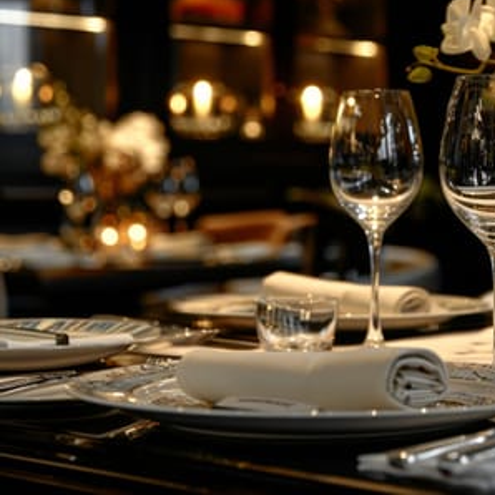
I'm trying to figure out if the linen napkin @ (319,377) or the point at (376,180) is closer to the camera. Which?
Going with the linen napkin @ (319,377).
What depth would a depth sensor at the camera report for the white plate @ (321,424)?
Close to 1.32 m.
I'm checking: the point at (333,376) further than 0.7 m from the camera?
Yep
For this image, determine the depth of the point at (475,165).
Maybe 1.66 m.
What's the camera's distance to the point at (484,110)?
The point at (484,110) sits about 1.66 m away.
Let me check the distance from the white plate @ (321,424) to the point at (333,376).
That's roughly 0.05 m.
